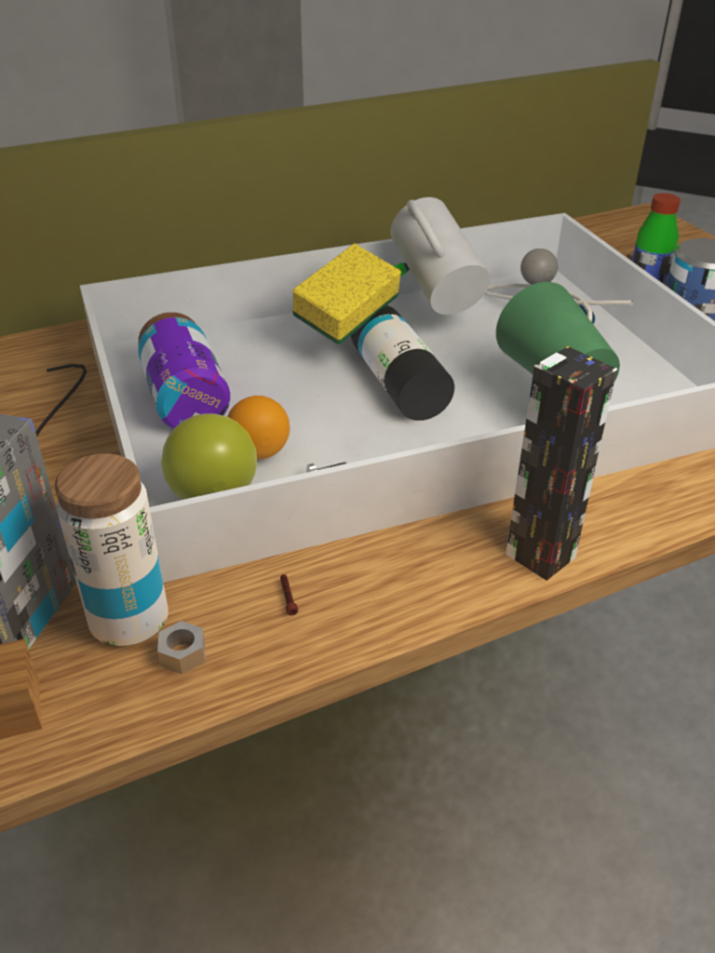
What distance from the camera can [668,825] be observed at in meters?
1.39

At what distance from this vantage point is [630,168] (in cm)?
136.2

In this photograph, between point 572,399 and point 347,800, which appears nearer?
point 572,399

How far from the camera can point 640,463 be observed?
83.9cm

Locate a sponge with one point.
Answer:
(345, 293)

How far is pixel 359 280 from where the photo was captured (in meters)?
0.92

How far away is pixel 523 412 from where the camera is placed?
90.5 centimetres

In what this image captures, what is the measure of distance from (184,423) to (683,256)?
566 mm

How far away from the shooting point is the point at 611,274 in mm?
1049

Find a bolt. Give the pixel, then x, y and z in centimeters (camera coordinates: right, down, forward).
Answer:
(289, 597), at (-5.4, 9.5, 69.7)

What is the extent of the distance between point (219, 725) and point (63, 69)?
2.86 meters

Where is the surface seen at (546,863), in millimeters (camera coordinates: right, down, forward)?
(285, 583, 1339)

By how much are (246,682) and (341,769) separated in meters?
0.89

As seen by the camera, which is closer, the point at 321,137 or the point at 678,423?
the point at 678,423

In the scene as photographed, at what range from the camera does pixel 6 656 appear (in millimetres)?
602

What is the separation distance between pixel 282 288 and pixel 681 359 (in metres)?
0.46

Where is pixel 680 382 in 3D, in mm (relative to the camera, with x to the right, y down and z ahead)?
(345, -101, 952)

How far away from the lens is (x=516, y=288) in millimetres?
1120

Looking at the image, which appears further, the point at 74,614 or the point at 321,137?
the point at 321,137
